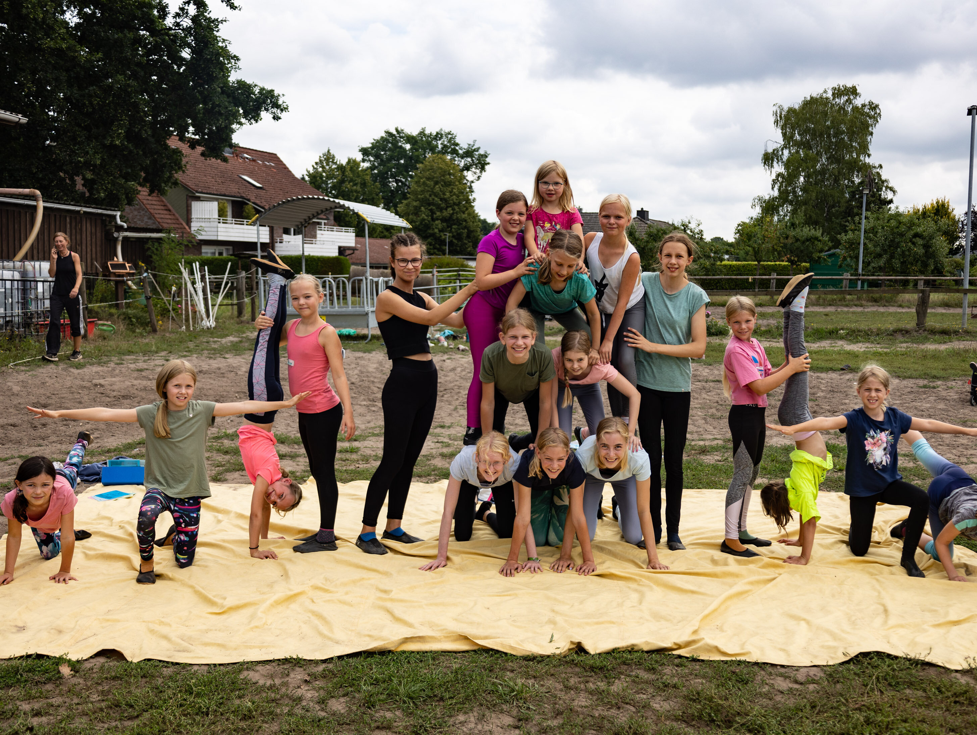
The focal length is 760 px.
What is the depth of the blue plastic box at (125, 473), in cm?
629.7
